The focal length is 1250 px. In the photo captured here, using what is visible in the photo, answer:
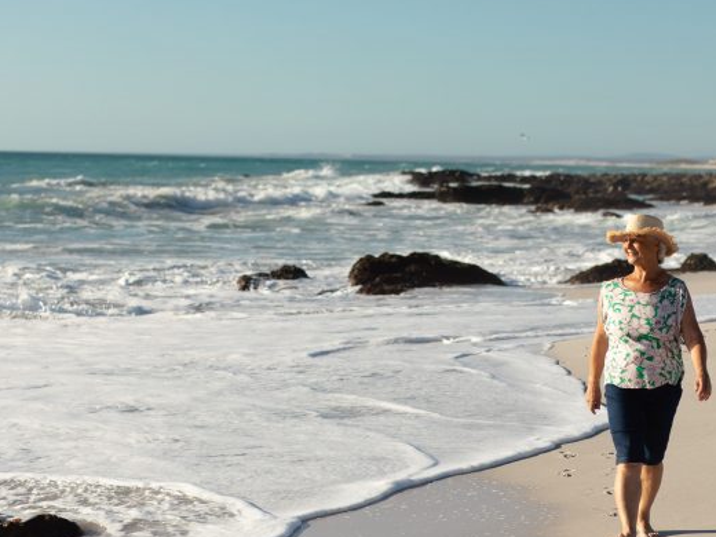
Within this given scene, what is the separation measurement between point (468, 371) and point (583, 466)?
314 cm

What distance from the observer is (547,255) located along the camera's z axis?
78.9 ft

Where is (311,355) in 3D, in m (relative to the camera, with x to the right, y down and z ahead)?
(-0.39, 0.75, 10.62)

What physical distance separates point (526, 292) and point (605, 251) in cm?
824

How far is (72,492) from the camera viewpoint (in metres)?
6.24

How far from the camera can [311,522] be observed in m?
5.76

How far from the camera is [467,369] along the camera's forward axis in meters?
9.87

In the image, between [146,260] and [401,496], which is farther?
[146,260]

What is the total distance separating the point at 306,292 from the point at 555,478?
10.4 m

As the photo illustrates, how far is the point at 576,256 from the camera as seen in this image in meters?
22.8

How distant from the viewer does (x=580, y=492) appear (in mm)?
6164

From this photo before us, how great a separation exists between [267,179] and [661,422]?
69468mm

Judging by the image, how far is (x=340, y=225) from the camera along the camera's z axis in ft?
120

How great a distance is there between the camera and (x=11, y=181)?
66119 millimetres

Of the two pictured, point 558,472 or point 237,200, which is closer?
point 558,472

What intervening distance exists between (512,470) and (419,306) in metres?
8.13

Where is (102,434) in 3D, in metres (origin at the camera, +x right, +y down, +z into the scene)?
(-1.54, 1.00, 7.51)

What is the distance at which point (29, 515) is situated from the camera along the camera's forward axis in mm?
5809

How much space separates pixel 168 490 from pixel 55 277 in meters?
12.7

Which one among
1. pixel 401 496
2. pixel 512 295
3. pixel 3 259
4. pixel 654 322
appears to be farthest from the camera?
pixel 3 259

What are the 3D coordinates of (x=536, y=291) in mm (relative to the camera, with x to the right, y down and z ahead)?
(2436, 312, 16949)

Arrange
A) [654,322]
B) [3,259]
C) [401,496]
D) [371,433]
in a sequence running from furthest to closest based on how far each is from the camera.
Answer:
[3,259]
[371,433]
[401,496]
[654,322]

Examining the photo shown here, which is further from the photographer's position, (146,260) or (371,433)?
(146,260)
